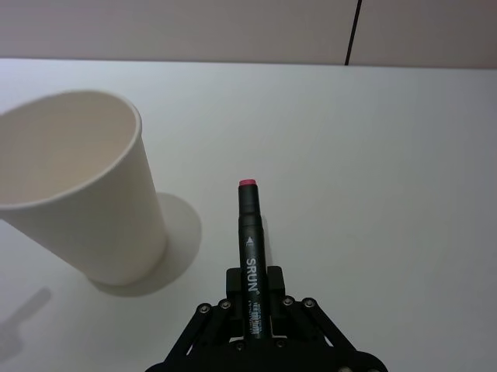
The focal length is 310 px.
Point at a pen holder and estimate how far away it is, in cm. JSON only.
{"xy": [78, 191], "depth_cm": 13.7}
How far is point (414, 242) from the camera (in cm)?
24.6
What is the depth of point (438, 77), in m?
0.380
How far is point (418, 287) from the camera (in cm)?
22.3
